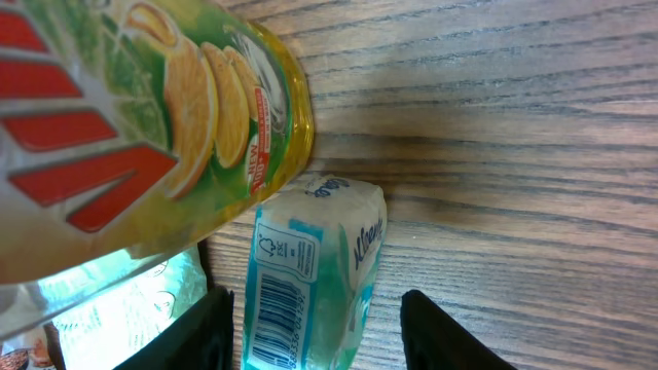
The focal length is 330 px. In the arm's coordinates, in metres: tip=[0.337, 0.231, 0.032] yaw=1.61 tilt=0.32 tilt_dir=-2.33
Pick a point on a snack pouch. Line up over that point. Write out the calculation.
Snack pouch: pixel (321, 224)
Going straight down, the gripper lands at: (325, 305)
Gap right in the picture ≈ 0.002 m
Gap up in the picture ≈ 0.028 m
Picture right, in the arm's axes = (cos(yaw), sin(yaw)) = (cos(1.61), sin(1.61)) = (-0.039, 0.999)
Picture up, in the arm's axes = (-sin(yaw), cos(yaw)) = (-0.999, -0.039)
Move = gap right * picture right + gap up * picture up = 0.002 * (-0.039, 0.999) + 0.028 * (-0.999, -0.039) = (-0.028, 0.001) m
New position = tip + move = (0.337, 0.231) + (-0.028, 0.001) = (0.309, 0.232) m
Distance to move = sqrt((-0.028)^2 + 0.001^2) = 0.028 m
Lined up to begin with (within 0.02 m)? 0.028 >= 0.02, so no
